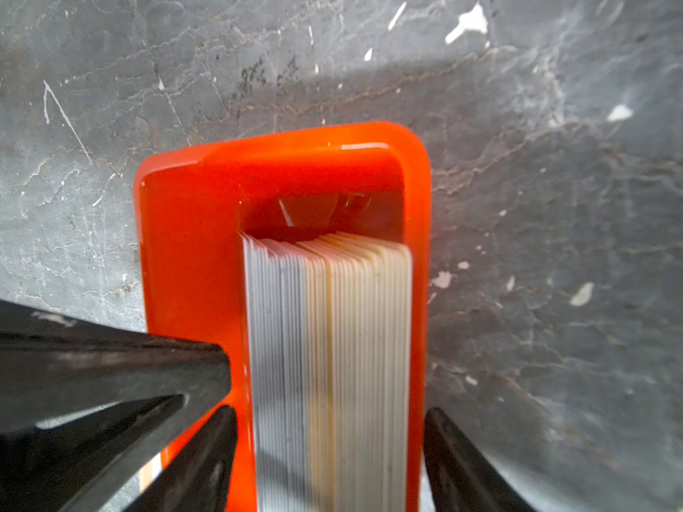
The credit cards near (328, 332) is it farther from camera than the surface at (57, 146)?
No.
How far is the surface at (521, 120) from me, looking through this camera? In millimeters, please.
It's roughly 85 mm from the lens.
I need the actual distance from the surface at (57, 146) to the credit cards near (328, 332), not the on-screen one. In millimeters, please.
approx 235 mm
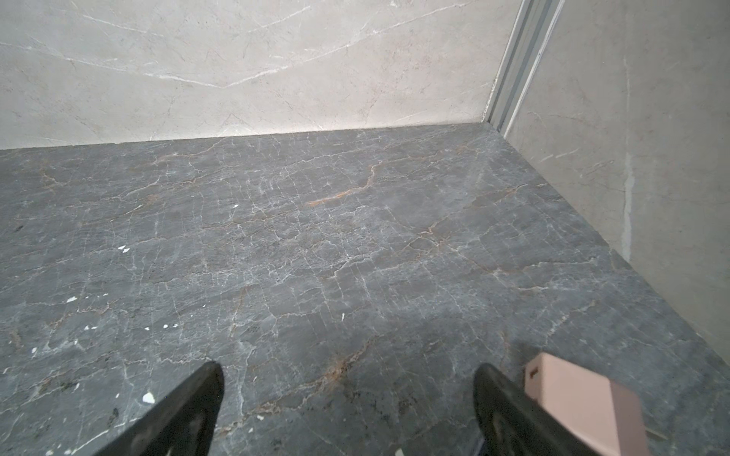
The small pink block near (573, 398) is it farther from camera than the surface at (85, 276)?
No.
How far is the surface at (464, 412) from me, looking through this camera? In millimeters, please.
It's roughly 156 mm from the lens.
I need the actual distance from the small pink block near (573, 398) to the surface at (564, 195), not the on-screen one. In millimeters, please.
approx 300 mm
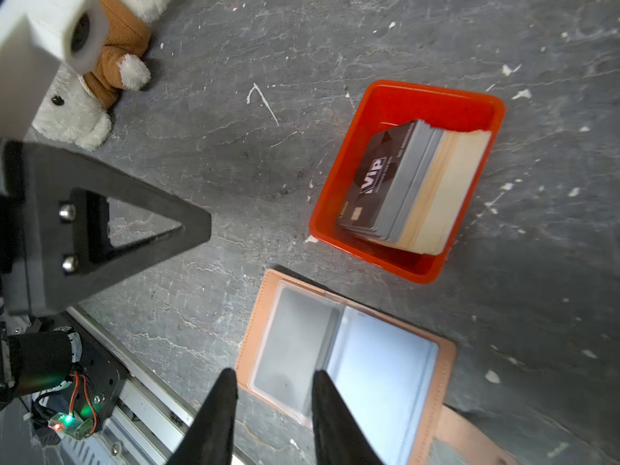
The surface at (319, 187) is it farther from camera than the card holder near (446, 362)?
Yes.
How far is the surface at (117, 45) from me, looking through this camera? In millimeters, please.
It's roughly 335 mm from the lens.
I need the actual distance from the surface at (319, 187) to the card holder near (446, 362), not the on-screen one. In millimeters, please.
approx 167 mm
